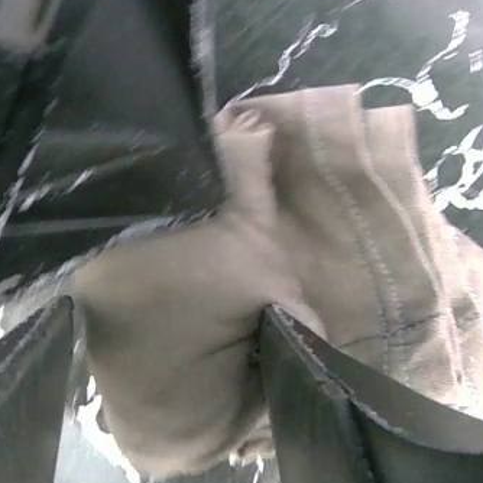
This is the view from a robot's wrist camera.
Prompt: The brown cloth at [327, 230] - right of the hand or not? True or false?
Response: True.

